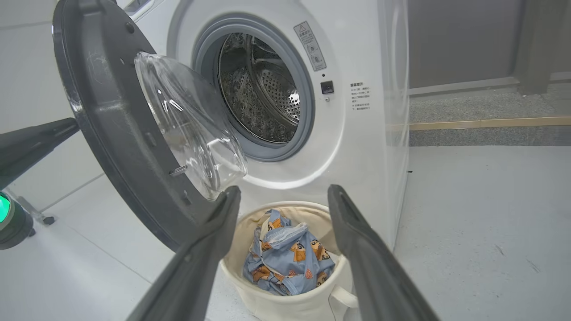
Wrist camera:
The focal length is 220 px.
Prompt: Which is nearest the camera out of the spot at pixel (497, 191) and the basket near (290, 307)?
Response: basket near (290, 307)

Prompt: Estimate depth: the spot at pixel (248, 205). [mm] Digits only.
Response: 730

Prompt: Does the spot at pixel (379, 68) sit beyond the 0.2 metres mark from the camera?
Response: yes

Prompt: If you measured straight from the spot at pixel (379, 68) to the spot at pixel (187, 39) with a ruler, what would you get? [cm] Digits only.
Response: 42.5

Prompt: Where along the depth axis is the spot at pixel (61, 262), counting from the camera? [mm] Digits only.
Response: 983

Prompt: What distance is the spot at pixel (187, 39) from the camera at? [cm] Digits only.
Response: 49.7

